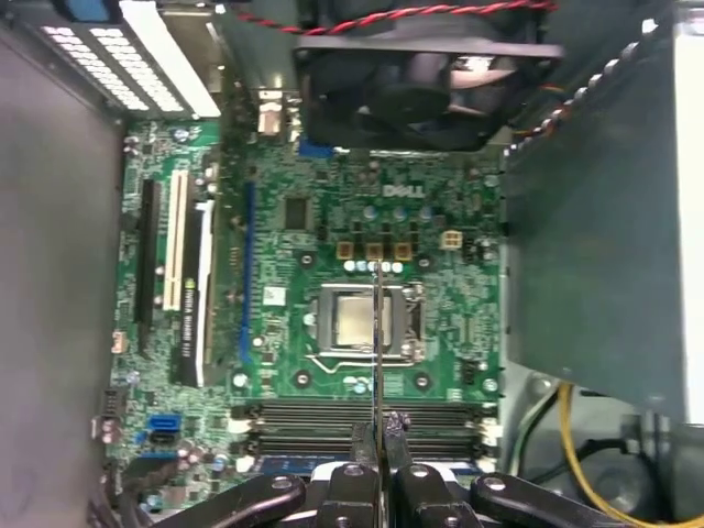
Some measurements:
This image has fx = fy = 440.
[INFO] shallower of point (167,510) and point (36,39): point (36,39)
[INFO] point (554,246)-to-point (624,439) depth gap: 56 mm
[INFO] point (342,252) depth: 278 mm
[INFO] point (579,449) camera range: 285 mm
